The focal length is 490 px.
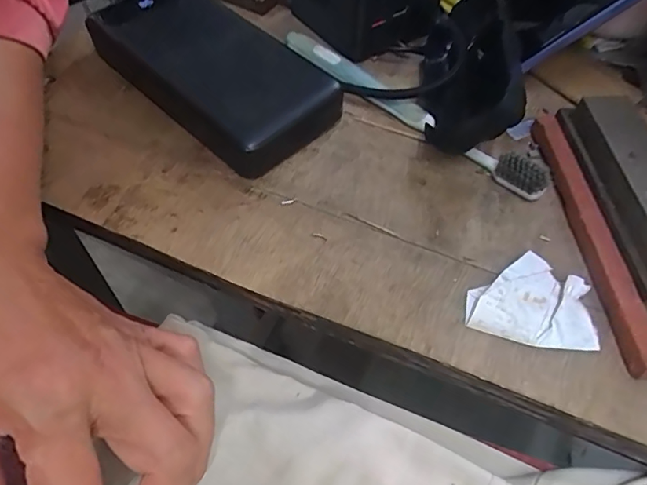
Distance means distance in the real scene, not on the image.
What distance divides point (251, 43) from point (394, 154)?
0.10m

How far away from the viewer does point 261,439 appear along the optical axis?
206 millimetres

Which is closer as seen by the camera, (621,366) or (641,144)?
(621,366)

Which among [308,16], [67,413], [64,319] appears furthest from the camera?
[308,16]

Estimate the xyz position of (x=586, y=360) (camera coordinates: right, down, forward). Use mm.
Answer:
(110, 49, 206)

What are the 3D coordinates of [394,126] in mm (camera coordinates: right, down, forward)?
(41, -67, 284)

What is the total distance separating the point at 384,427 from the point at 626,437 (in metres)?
0.09

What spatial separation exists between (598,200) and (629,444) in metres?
0.11

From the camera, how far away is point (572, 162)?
255mm

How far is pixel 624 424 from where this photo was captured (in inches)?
7.53

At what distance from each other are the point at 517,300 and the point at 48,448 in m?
0.18

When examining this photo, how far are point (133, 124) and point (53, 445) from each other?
0.18 meters

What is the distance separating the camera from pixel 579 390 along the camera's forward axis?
19.9 cm

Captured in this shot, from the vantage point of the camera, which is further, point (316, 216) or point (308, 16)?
point (308, 16)

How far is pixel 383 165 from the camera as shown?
26.7 cm

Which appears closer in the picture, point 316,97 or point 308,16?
point 316,97

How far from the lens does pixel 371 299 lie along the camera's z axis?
22.0cm

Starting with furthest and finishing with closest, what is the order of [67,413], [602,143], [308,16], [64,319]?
[308,16]
[602,143]
[64,319]
[67,413]

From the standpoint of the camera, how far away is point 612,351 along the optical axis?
0.21 m

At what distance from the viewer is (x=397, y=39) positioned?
0.31m

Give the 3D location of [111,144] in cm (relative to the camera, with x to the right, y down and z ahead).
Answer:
(-11.6, -5.4, 26.9)

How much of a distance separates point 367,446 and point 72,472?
0.11 meters

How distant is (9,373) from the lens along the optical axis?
0.16m
